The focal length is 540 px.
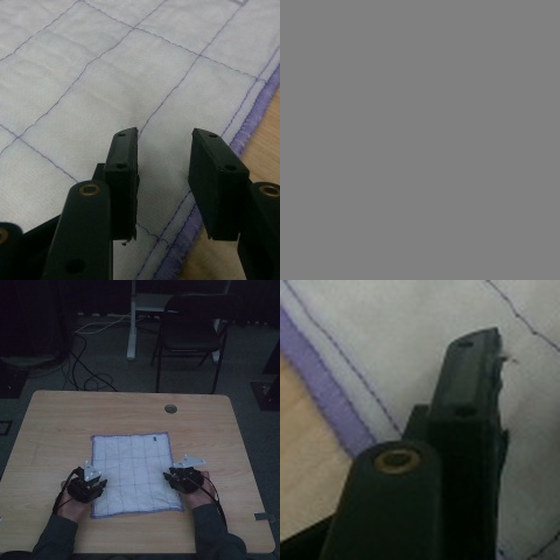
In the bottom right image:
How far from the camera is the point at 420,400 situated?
11.8 centimetres

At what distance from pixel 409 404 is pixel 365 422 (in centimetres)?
1.0

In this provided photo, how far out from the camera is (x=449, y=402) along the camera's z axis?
0.077m

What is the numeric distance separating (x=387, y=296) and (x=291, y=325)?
2.4cm

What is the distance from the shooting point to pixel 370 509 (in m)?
0.064

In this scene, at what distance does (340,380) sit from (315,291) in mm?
26

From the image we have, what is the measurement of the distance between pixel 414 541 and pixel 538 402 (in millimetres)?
56

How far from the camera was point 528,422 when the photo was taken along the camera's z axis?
110mm

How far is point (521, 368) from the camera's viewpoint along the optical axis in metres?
0.117

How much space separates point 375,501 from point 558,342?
0.069 m

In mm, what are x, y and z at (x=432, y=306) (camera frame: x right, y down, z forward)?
(3, -27, 127)

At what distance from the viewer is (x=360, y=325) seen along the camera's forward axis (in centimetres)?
12.8

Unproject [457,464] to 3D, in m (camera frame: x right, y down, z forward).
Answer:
(0.005, 0.006, 0.075)

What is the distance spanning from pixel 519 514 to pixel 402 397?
3.6cm

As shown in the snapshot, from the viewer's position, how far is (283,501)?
0.117 metres

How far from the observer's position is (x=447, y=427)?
0.074 meters

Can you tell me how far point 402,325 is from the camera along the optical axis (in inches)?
4.97

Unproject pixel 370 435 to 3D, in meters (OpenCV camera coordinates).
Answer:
(-0.010, 0.003, 0.118)
